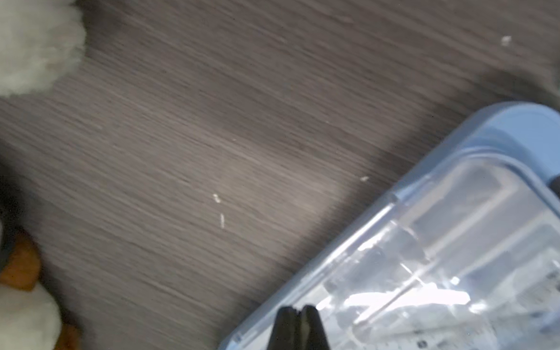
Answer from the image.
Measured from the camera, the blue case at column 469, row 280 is 4.9 in away.
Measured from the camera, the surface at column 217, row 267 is 6.3 in away.
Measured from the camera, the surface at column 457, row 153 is 4.4 in away.
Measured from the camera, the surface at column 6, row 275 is 6.4 in away.
